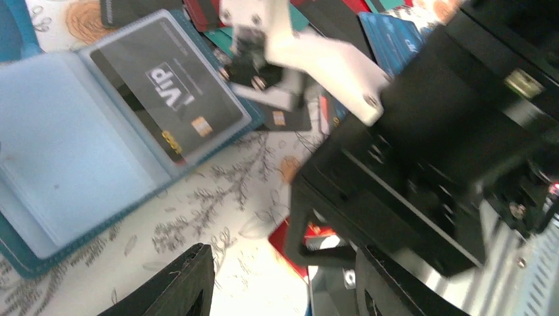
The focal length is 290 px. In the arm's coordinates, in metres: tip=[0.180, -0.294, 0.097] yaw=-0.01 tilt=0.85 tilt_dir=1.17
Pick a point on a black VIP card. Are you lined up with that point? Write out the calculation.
Black VIP card: pixel (187, 110)
Where the gripper would land, going straight down: (226, 258)
Offset right in the image ≈ -0.034 m
Offset up in the image ≈ 0.088 m
Image right, in the arm's axes = (cos(yaw), sin(yaw)) = (cos(-0.01), sin(-0.01)) = (1.000, -0.010)
Image up, in the arm's axes = (-sin(yaw), cos(yaw)) = (0.010, 1.000)
Move = offset right * image right + offset up * image up = -0.034 * (1.000, -0.010) + 0.088 * (0.010, 1.000) = (-0.033, 0.088) m
Target = tip + move = (0.180, -0.294) + (-0.033, 0.088) = (0.147, -0.206) m
Distance to move = sqrt((-0.033)^2 + 0.088^2) = 0.094 m
Lined up (within 0.02 m)? 0.094 >= 0.02, so no
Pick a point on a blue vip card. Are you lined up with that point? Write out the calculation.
Blue vip card: pixel (393, 34)
Where the gripper would land, going straight down: (226, 258)
Offset right in the image ≈ 0.164 m
Offset up in the image ≈ 0.224 m
Image right, in the arm's axes = (cos(yaw), sin(yaw)) = (cos(-0.01), sin(-0.01)) = (1.000, -0.010)
Image up, in the arm's axes = (-sin(yaw), cos(yaw)) = (0.010, 1.000)
Move = offset right * image right + offset up * image up = 0.164 * (1.000, -0.010) + 0.224 * (0.010, 1.000) = (0.166, 0.222) m
Target = tip + move = (0.180, -0.294) + (0.166, 0.222) = (0.346, -0.072) m
Distance to move = sqrt(0.166^2 + 0.222^2) = 0.277 m
Lined up (within 0.02 m)? 0.277 >= 0.02, so no
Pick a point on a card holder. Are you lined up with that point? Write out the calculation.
Card holder: pixel (31, 263)
Where the gripper would land, going straight down: (226, 258)
Offset right in the image ≈ -0.095 m
Offset up in the image ≈ -0.002 m
Image right, in the arm's axes = (cos(yaw), sin(yaw)) = (cos(-0.01), sin(-0.01)) = (1.000, -0.010)
Image up, in the arm's axes = (-sin(yaw), cos(yaw)) = (0.010, 1.000)
Move = offset right * image right + offset up * image up = -0.095 * (1.000, -0.010) + (-0.002) * (0.010, 1.000) = (-0.095, -0.001) m
Target = tip + move = (0.180, -0.294) + (-0.095, -0.001) = (0.085, -0.295) m
Distance to move = sqrt((-0.095)^2 + (-0.001)^2) = 0.095 m
Lined up (within 0.02 m)? 0.095 >= 0.02, so no
